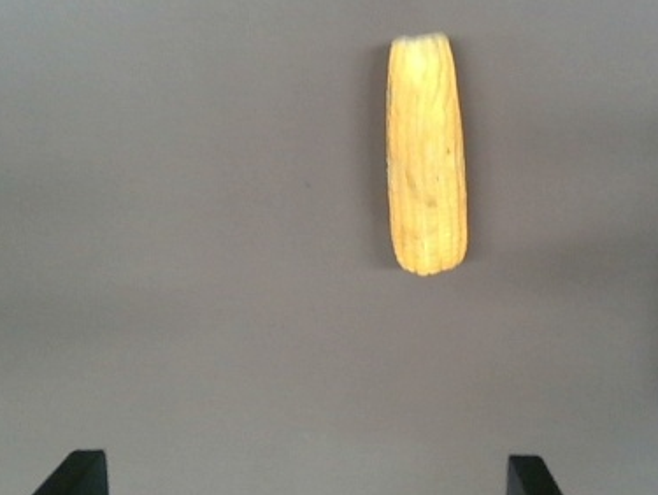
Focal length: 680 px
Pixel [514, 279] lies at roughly 0.494 metres from the camera.
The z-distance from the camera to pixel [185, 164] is 0.479 metres.
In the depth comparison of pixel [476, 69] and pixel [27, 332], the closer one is pixel [476, 69].
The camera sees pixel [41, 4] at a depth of 0.447 metres.
